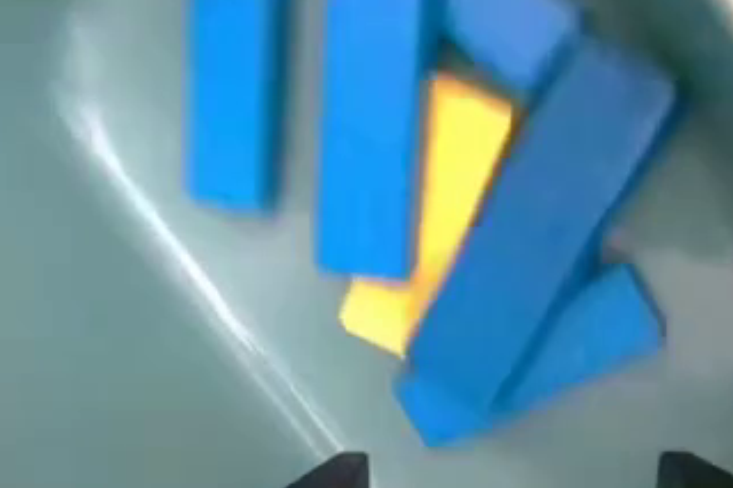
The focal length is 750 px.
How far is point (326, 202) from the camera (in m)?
0.190
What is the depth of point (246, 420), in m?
0.237
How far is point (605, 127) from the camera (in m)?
0.171
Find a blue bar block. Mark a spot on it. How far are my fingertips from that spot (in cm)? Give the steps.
Where the fingertips would meet: pixel (514, 476), depth ≈ 10.9 cm
Blue bar block: pixel (225, 51), depth ≈ 19.6 cm
Ahead = object depth - fingertip depth = 19.6 - 10.9 = 8.7 cm
Right of the fingertips ≈ -6.8 cm
Down from the fingertips ≈ -9.8 cm
Straight-line distance = sqrt(ahead^2 + right^2 + down^2) = sqrt(8.7^2 + (-6.8)^2 + (-9.8)^2) = 14.8 cm
